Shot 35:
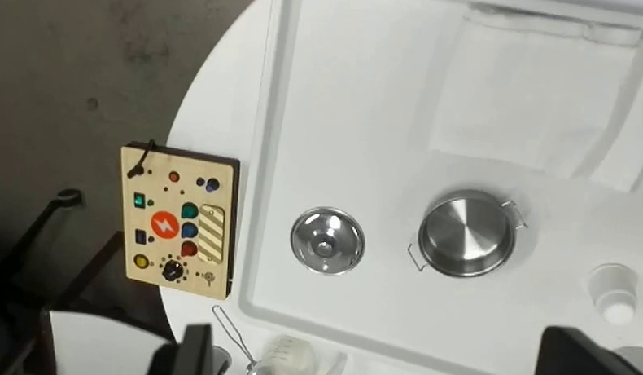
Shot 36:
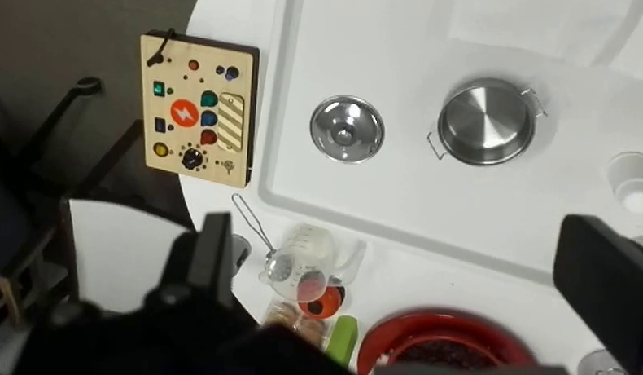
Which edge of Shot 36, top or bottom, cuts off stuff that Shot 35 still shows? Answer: Top.
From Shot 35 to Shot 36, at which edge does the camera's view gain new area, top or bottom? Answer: Bottom.
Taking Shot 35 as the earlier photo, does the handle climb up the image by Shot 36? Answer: Yes.
